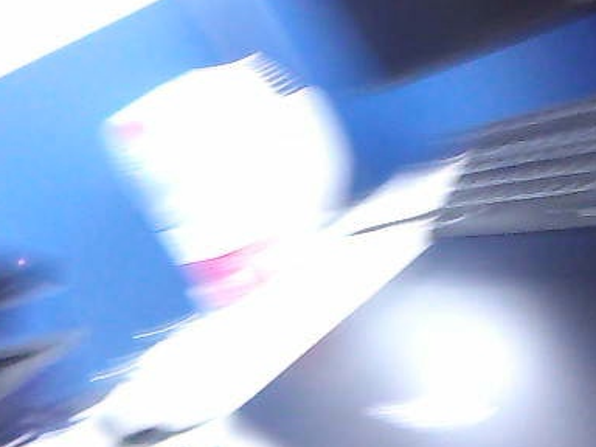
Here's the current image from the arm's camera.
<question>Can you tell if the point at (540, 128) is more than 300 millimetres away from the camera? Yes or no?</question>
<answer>Yes</answer>
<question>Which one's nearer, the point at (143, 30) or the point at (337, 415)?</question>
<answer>Pretty sure it's the point at (337, 415).</answer>
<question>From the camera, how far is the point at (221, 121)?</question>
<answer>825 millimetres from the camera.</answer>
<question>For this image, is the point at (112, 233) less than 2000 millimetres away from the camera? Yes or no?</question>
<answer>Yes</answer>
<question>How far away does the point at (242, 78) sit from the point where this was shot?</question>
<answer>861 millimetres, roughly.</answer>
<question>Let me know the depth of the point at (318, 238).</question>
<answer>About 844 millimetres.</answer>
